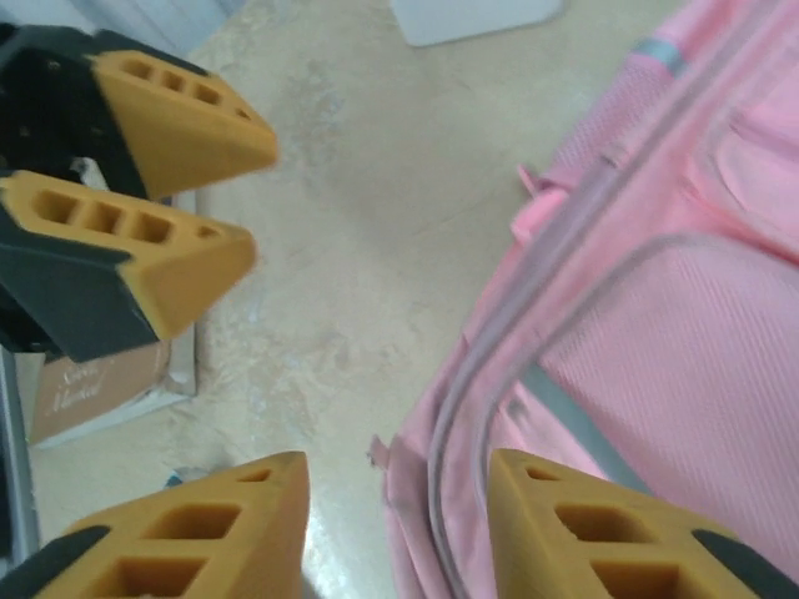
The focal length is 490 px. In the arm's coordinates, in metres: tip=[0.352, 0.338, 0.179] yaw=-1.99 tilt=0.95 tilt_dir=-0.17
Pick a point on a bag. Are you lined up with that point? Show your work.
Bag: pixel (628, 346)
Where the gripper would land if lowered straight down: (516, 507)
Offset right in the picture: about 0.054 m
Offset up in the picture: about 0.053 m
Picture right, in the arm's axes = (cos(yaw), sin(yaw)) = (cos(-1.99), sin(-1.99)) = (-0.407, -0.913)
Picture up, in the arm's axes = (-sin(yaw), cos(yaw)) = (0.913, -0.407)
Move = offset right * picture right + offset up * picture up = 0.054 * (-0.407, -0.913) + 0.053 * (0.913, -0.407) = (0.026, -0.071) m
Goal = tip + move = (0.352, 0.338) + (0.026, -0.071) = (0.378, 0.267) m
Distance to move = sqrt(0.026^2 + (-0.071)^2) = 0.076 m
Lined up (within 0.02 m)? 0.076 >= 0.02, so no
